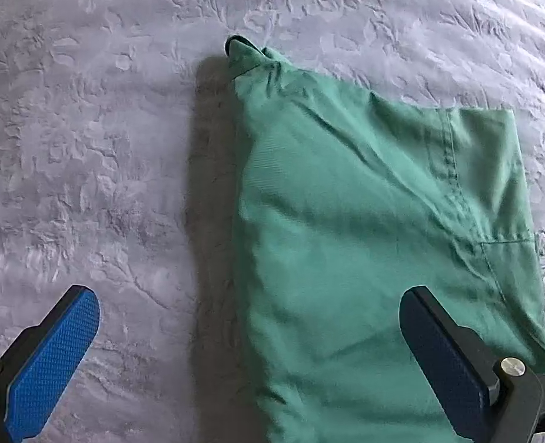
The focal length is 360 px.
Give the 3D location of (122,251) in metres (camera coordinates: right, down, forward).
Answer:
(-0.129, 0.028, 0.298)

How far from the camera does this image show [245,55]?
296mm

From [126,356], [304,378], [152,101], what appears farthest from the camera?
[152,101]

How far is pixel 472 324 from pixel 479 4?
0.382 metres

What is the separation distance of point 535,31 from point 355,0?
260mm

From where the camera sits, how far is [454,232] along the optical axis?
0.249m

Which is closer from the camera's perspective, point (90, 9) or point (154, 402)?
point (154, 402)

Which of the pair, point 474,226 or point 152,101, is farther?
point 152,101

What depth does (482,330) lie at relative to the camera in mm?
226

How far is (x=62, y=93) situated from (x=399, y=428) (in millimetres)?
436

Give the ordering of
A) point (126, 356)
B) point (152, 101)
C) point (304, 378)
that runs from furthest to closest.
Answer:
1. point (152, 101)
2. point (126, 356)
3. point (304, 378)

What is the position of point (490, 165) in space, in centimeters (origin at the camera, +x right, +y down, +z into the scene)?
(18.2, -4.1, 26.3)

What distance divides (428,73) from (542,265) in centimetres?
22.2

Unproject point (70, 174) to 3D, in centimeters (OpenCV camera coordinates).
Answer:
(-19.3, -4.1, 31.0)

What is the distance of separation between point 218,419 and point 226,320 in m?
0.083

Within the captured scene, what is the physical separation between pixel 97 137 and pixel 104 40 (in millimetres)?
127

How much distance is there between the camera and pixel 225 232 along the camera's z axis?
305mm

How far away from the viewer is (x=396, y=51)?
0.337 m

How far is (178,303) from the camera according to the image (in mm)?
284

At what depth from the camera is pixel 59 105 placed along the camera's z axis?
324mm

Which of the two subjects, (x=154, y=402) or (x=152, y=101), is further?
(x=152, y=101)

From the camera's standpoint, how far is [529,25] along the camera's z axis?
13.60 inches

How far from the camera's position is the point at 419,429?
0.712 feet
